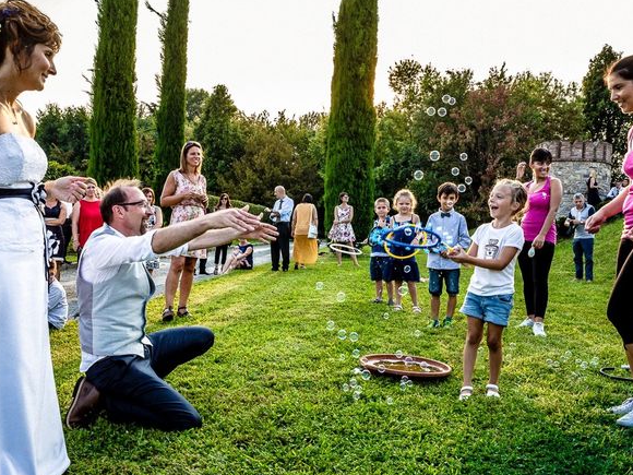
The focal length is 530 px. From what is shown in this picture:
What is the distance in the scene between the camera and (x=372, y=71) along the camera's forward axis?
17.6 metres

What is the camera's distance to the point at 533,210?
5546 millimetres

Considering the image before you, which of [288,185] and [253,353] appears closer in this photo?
[253,353]

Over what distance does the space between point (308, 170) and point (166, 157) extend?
18394 mm

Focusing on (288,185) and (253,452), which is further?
(288,185)

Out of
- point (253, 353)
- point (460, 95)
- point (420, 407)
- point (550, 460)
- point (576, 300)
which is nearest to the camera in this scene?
point (550, 460)

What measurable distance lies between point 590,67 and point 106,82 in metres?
31.7

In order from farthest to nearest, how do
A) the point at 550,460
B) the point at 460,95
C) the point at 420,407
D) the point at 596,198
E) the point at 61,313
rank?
the point at 460,95, the point at 596,198, the point at 61,313, the point at 420,407, the point at 550,460

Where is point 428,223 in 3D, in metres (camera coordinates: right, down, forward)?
(1.34, -0.17, 6.40)

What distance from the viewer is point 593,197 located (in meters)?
15.0

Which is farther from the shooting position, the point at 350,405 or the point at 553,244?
the point at 553,244

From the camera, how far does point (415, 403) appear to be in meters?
3.56

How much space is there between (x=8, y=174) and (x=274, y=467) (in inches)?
72.3

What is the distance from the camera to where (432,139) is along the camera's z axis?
2212 cm

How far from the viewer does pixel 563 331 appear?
19.1 ft

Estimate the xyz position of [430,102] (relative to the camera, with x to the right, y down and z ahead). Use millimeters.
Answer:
(5436, -6446, 25384)

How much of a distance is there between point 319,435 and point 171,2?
1805 cm

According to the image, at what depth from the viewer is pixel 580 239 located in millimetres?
10465

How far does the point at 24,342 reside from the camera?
7.44 feet

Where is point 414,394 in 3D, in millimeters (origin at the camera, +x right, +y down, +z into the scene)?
(684, 1099, 3726)

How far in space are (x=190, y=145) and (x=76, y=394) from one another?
139 inches

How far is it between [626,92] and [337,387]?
2.68 m

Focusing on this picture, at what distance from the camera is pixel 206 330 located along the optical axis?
3880mm
